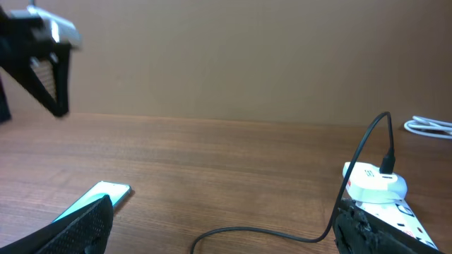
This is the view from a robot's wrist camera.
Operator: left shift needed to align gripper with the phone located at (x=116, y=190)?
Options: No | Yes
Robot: Yes
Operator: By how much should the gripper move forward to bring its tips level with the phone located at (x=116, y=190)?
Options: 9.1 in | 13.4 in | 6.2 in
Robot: 9.1 in
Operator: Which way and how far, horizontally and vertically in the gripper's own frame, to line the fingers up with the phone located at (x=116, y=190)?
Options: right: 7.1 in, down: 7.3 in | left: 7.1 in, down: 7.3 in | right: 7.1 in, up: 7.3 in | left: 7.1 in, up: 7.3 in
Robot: left: 7.1 in, down: 7.3 in
